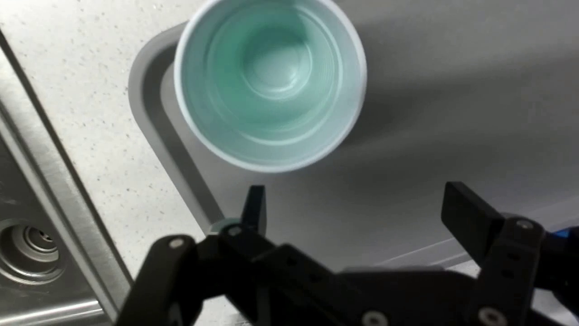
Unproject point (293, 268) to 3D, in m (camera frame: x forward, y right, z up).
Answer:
(0.088, 0.000, -0.029)

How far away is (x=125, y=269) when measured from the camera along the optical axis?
13.62 inches

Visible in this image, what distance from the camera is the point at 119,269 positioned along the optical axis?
0.344 metres

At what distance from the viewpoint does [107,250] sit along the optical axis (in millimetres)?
335

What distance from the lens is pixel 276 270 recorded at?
0.290ft

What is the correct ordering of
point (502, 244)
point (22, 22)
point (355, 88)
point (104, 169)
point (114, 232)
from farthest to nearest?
point (114, 232), point (104, 169), point (22, 22), point (355, 88), point (502, 244)

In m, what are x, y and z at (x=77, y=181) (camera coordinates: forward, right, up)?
(0.306, -0.199, -0.020)

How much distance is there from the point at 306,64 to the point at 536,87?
0.203m

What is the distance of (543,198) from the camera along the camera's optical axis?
32.9cm

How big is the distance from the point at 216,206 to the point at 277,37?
0.541 ft

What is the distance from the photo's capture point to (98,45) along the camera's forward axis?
263 millimetres

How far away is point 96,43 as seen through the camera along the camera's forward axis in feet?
0.860

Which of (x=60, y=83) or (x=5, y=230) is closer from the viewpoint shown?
(x=60, y=83)

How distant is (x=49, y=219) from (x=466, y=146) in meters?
0.406

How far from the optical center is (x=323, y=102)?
0.691 ft

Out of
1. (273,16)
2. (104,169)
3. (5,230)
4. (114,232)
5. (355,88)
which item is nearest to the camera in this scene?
(355,88)

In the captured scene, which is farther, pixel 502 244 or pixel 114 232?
pixel 114 232

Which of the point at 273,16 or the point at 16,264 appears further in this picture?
the point at 16,264

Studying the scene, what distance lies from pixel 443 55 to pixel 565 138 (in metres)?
0.147

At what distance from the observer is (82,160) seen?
29.9 centimetres

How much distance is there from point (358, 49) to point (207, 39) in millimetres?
77

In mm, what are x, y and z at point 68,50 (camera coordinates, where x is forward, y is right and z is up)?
(264, -179, 86)

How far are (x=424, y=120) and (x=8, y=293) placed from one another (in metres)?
0.644
